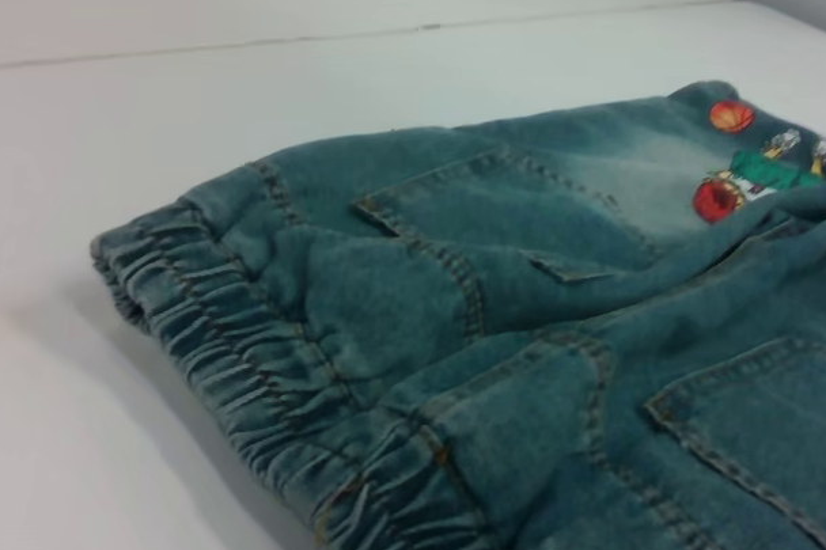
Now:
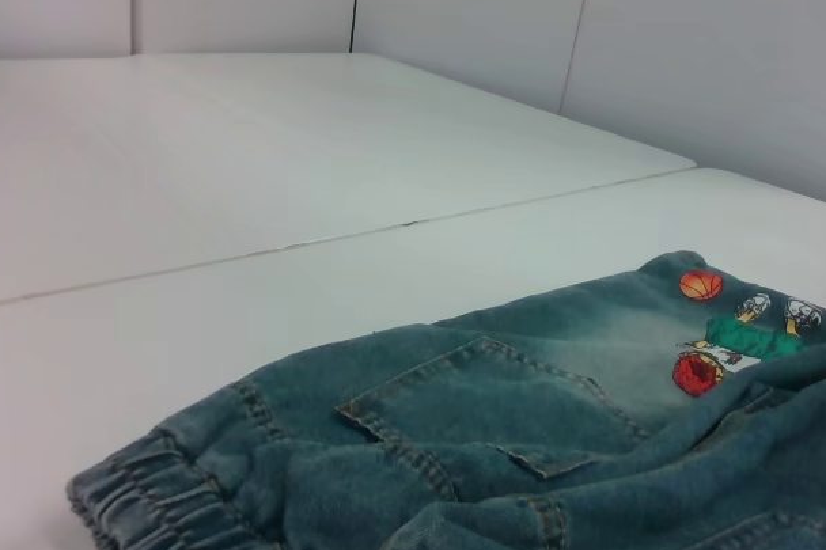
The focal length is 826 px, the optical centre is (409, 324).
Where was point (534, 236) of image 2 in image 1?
[561, 50]
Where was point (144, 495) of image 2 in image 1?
[170, 266]
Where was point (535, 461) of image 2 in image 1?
[555, 266]
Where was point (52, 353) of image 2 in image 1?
[62, 122]
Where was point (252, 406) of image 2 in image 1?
[271, 188]
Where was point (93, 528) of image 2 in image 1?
[114, 288]
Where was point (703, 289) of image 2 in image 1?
[732, 121]
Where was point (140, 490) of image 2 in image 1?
[167, 261]
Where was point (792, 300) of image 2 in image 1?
[821, 139]
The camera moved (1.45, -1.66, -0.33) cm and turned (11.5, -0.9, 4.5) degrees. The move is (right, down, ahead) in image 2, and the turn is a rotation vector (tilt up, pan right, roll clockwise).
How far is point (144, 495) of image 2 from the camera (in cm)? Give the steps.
In image 1: (170, 266)
Lens distortion: small
Corrected for the turn = (170, 266) rotated by (-11.5, 0.9, -4.5) degrees = (185, 451)
Parallax in y = 451 - 495 = -44 px
Pixels from centre = 451 - 324 = 127 px
Depth = (focal length × move down - pixels from centre × move ahead) / parallax = (826 × (-1.66) - 127 × (-0.33)) / (-44) = (-1371.16 - (-41.91)) / (-44) = -1329.25 / (-44) = 30.2 cm
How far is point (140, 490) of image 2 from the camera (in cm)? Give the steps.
In image 1: (167, 261)
Lens distortion: small
Corrected for the turn = (167, 261) rotated by (-11.5, 0.9, -4.5) degrees = (182, 446)
Parallax in y = 446 - 490 = -44 px
Pixels from centre = 446 - 324 = 122 px
Depth = (focal length × move down - pixels from centre × move ahead) / parallax = (826 × (-1.66) - 122 × (-0.33)) / (-44) = (-1371.16 - (-40.26)) / (-44) = -1330.9 / (-44) = 30.2 cm
